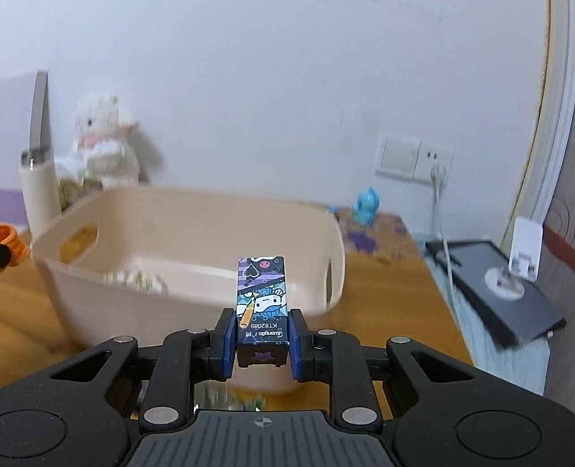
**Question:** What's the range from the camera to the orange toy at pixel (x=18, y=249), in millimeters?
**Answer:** roughly 210 millimeters

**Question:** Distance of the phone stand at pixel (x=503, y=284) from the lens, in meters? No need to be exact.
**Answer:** roughly 0.58 meters

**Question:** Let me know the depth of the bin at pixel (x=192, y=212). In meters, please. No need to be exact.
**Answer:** roughly 0.43 meters

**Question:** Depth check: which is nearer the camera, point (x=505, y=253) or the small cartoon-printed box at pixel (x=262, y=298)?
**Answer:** the small cartoon-printed box at pixel (x=262, y=298)

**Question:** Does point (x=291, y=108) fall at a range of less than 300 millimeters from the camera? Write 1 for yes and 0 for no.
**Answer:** 0

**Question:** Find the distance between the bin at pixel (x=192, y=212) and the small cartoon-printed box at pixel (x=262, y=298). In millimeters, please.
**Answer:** roughly 320 millimeters

